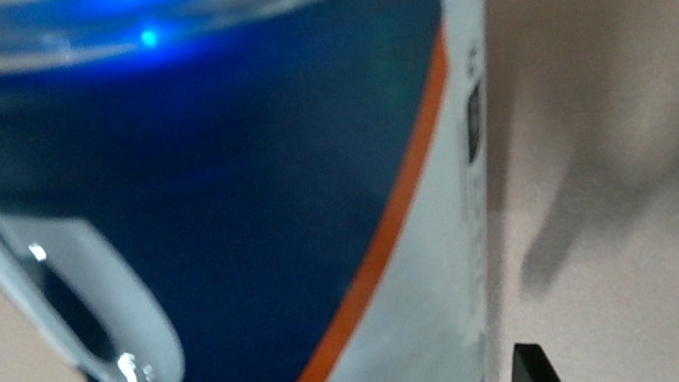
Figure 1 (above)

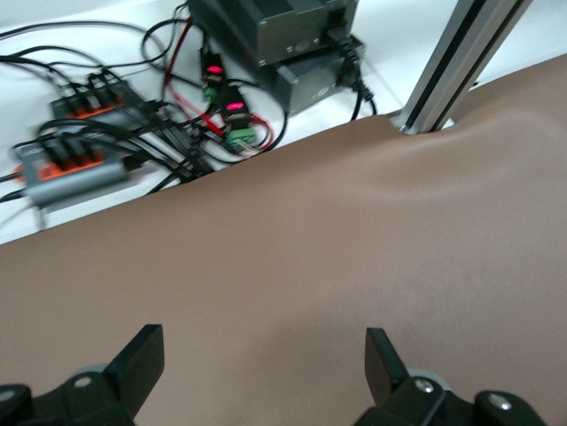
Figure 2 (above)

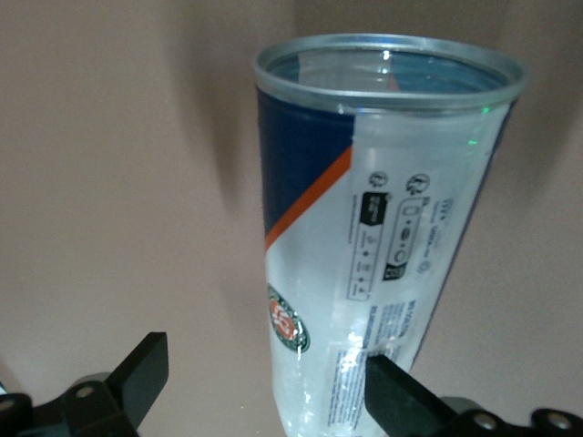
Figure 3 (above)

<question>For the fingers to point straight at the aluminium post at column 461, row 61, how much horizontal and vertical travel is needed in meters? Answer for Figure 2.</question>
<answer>0.174 m to the right; 0.193 m up</answer>
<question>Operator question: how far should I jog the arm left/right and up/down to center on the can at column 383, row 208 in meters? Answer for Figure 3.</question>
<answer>0.033 m to the right; 0.072 m up</answer>
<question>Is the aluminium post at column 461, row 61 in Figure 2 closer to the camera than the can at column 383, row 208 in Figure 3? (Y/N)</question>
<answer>N</answer>
